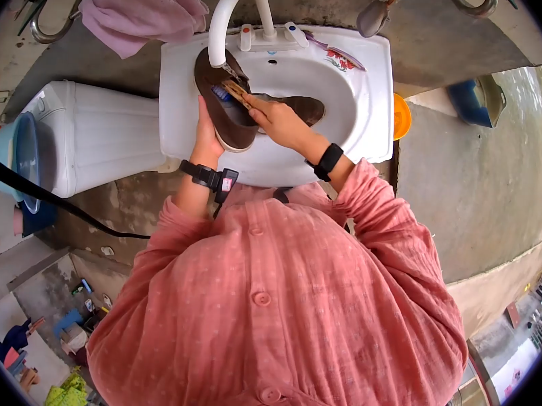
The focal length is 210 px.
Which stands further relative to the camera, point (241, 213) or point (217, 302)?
point (241, 213)

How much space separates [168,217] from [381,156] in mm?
496

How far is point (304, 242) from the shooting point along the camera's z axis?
224 millimetres

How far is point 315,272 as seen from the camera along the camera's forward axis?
7.59 inches

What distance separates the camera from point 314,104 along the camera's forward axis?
0.518 meters

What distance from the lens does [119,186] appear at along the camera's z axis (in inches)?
52.61

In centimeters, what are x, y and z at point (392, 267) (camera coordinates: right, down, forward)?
(14.7, 8.0, 21.3)

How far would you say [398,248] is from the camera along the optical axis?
0.774ft

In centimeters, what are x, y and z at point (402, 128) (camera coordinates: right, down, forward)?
(75.7, -41.2, 96.0)

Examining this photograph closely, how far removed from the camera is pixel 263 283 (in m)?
0.191

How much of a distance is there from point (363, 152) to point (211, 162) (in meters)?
0.353

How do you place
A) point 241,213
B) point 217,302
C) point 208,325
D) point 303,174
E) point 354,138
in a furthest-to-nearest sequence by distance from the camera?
point 303,174, point 354,138, point 241,213, point 217,302, point 208,325

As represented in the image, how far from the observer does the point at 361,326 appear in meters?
0.145

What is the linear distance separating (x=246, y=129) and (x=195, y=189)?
0.139m

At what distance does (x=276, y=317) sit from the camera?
0.162 metres

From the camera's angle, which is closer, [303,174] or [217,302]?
[217,302]

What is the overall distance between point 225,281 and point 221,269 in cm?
1.4

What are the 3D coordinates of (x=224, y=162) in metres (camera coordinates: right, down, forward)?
(-0.121, -0.106, 0.526)

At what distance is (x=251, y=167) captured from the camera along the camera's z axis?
1.656 feet

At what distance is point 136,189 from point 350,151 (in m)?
1.501

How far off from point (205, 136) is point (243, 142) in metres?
0.073

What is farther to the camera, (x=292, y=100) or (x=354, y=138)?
(x=292, y=100)

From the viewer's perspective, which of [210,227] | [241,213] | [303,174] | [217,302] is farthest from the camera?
[303,174]
